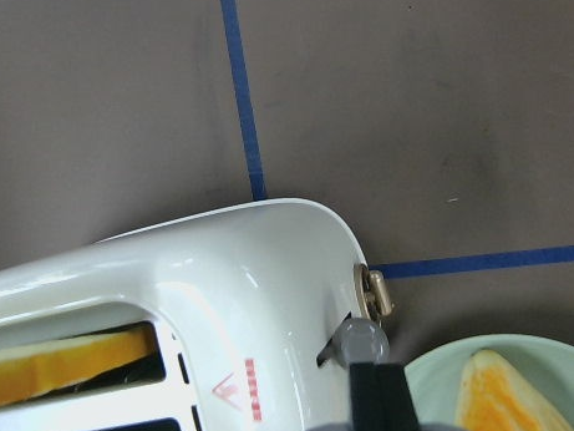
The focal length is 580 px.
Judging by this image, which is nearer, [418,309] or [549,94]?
[549,94]

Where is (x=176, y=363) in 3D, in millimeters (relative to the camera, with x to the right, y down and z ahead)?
(-45, 61, 245)

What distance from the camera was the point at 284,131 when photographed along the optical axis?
0.380m

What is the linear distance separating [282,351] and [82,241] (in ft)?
0.838

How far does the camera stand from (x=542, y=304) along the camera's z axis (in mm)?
355

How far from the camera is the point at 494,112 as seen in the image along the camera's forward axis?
1.124ft

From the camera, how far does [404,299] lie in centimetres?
37.8

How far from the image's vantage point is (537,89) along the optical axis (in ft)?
1.094

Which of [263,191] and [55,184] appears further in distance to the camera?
[55,184]

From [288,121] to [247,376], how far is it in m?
0.194

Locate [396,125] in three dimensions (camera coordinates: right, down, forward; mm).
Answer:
(70, -57, 360)

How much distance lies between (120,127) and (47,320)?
0.612 feet

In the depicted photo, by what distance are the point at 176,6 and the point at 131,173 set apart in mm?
119

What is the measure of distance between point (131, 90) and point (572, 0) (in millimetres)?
289

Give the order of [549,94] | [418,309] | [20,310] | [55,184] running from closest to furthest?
[20,310] → [549,94] → [418,309] → [55,184]

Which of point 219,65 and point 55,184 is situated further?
point 55,184

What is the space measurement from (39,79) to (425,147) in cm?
27.5

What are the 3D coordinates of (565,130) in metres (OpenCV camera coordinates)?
(0.169, -0.051, 0.334)

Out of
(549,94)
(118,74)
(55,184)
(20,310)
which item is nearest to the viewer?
(20,310)

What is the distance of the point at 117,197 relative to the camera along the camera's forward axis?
16.54 inches

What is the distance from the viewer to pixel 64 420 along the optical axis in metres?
0.264

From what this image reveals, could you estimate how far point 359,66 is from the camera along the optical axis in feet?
1.179

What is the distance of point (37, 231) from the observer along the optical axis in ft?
1.451
